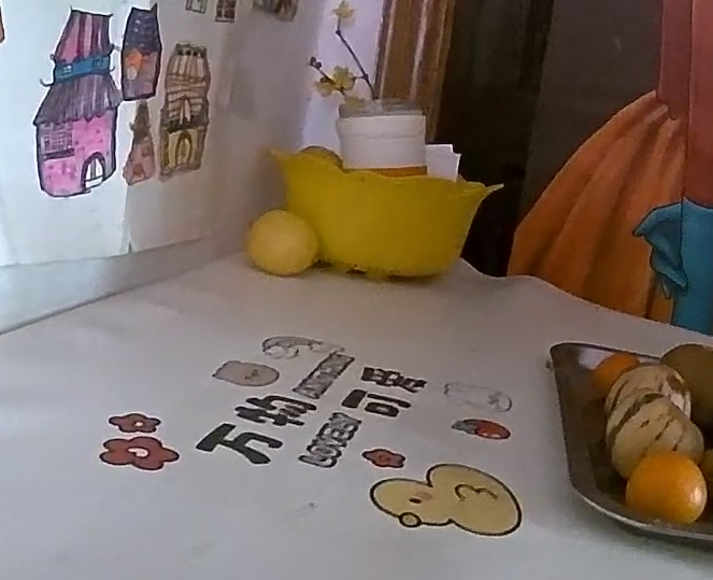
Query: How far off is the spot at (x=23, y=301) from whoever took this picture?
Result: 17.2 inches.
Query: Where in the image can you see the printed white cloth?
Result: (x=297, y=441)
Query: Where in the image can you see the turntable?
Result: I'd need a view that shows the turntable, and this one doesn't.
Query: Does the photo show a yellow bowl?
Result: Yes.
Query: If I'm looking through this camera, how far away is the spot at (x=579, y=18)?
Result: 39.3 inches.
